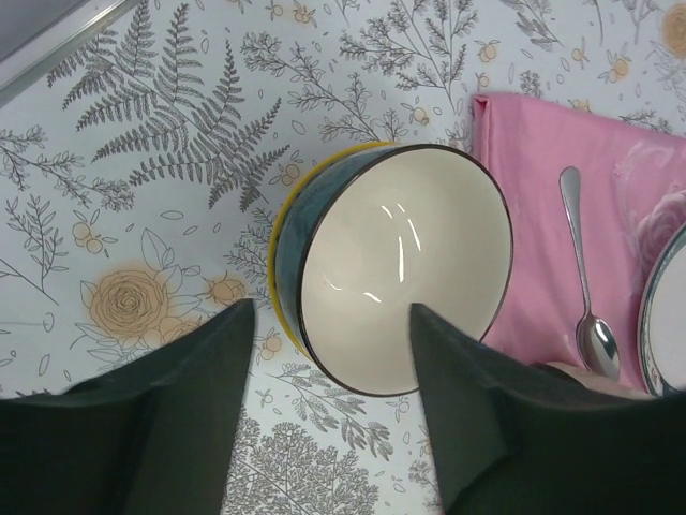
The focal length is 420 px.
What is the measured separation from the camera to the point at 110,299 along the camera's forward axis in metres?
0.241

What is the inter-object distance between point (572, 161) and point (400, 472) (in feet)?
0.854

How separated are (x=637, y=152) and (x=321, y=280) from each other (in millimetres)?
266

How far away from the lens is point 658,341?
1.128 ft

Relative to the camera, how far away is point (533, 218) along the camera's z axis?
30.3 centimetres

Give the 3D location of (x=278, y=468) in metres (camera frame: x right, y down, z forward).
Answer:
(-0.038, 0.138, 0.279)

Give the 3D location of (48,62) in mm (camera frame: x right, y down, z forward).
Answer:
(-153, -106, 223)

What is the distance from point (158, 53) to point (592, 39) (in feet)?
0.990

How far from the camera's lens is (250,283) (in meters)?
0.261

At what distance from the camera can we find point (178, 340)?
10.4 cm

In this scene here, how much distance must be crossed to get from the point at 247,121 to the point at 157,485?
0.217 meters

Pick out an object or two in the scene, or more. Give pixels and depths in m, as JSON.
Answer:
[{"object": "spoon", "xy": [598, 346], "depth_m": 0.324}]

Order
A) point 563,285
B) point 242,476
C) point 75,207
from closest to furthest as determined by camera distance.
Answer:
point 75,207, point 242,476, point 563,285

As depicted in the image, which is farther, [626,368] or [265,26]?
[626,368]

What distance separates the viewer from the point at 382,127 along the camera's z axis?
0.272 m

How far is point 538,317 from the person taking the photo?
0.309 metres

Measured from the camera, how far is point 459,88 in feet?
0.928

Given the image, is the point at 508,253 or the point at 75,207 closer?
the point at 508,253
